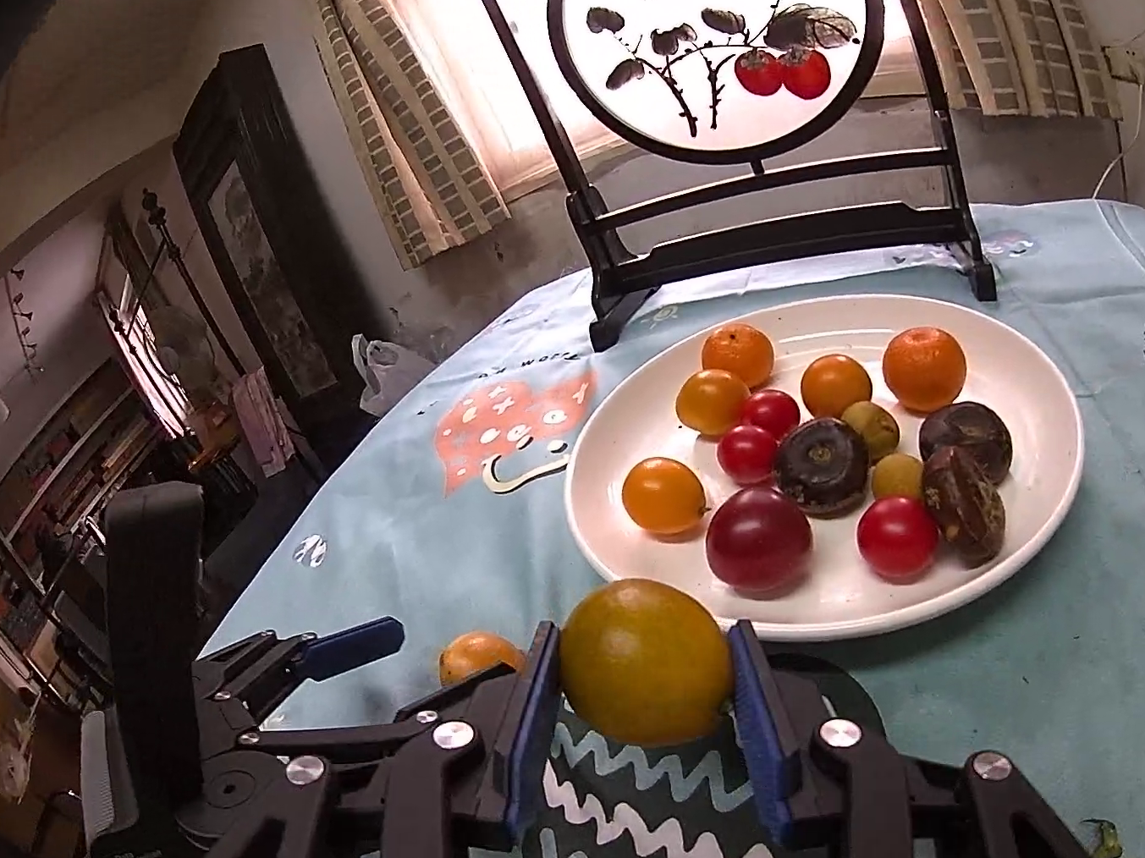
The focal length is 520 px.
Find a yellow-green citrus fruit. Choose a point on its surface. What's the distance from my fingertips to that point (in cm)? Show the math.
Where the fingertips would meet: at (653, 648), depth ≈ 12.9 cm
Yellow-green citrus fruit: at (645, 662), depth ≈ 10.9 cm
Forward = object depth − fingertip depth = 10.9 − 12.9 = -2.0 cm
Right of the fingertips ≈ -0.2 cm
Down from the fingertips ≈ -0.3 cm
Straight-line distance = √(forward² + right² + down²) = √((-2.0)² + (-0.2)² + (-0.3)²) = 2.0 cm
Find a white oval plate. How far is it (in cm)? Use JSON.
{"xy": [1036, 536], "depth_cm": 13.5}
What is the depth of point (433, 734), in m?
0.076
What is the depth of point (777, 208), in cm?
91.8
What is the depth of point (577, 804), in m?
0.167
